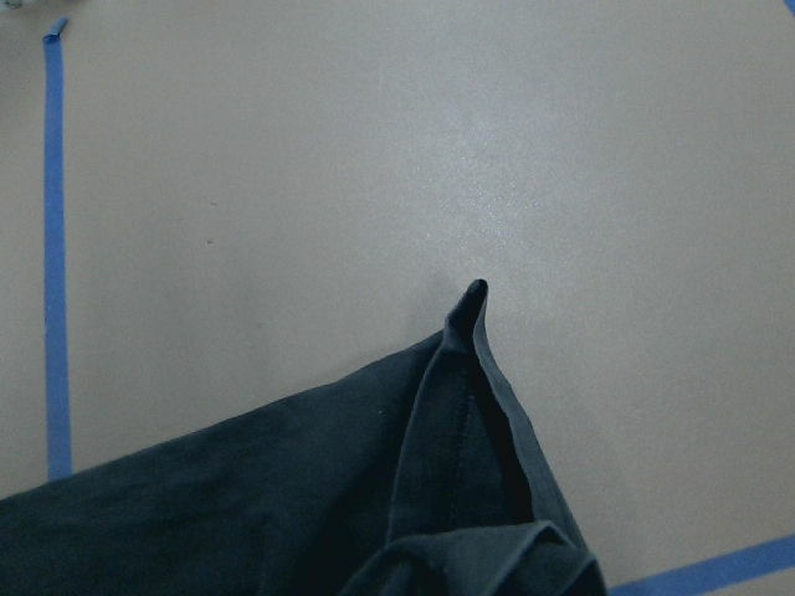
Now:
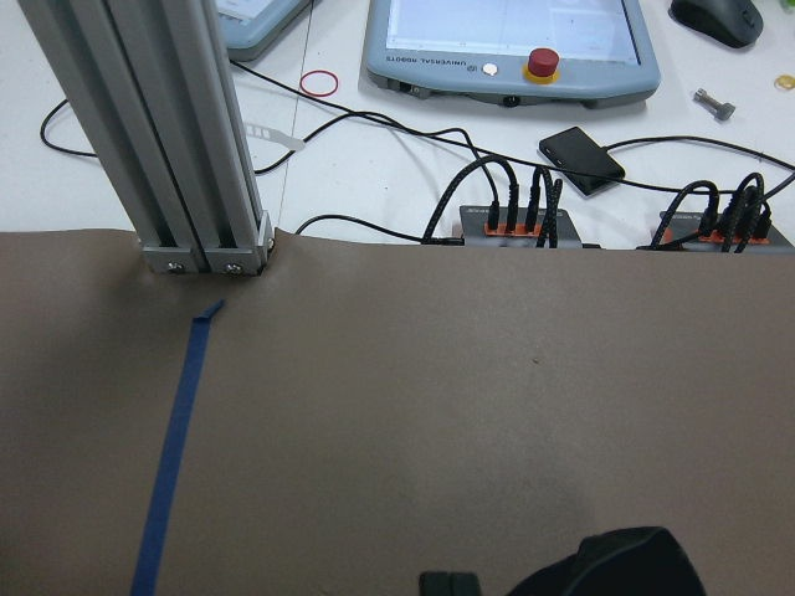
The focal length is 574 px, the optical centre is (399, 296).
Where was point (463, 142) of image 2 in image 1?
out of view
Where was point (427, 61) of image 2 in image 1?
out of view
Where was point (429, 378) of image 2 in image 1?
[277, 34]
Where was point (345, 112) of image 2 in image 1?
out of view
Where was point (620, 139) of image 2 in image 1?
out of view
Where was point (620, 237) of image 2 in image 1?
out of view
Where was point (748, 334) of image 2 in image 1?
out of view
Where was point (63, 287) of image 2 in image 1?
out of view
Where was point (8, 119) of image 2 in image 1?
out of view
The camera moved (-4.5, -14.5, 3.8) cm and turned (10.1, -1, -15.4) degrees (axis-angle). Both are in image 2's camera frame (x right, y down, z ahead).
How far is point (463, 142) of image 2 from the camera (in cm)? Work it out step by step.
Match in image 1: out of view, so can't triangulate
Estimated depth ≈ 56.7 cm
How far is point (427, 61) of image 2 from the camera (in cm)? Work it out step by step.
Match in image 1: out of view, so can't triangulate
Estimated depth ≈ 58.7 cm
